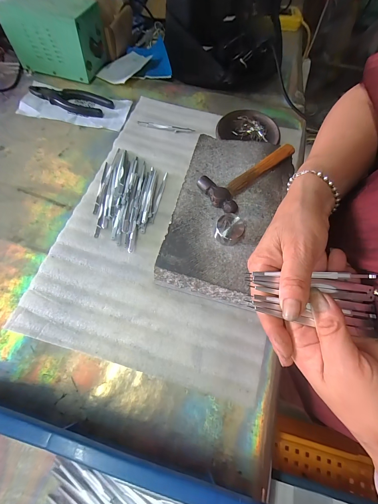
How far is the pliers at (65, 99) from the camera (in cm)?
46.2
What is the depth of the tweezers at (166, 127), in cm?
43.7
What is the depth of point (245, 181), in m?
0.316
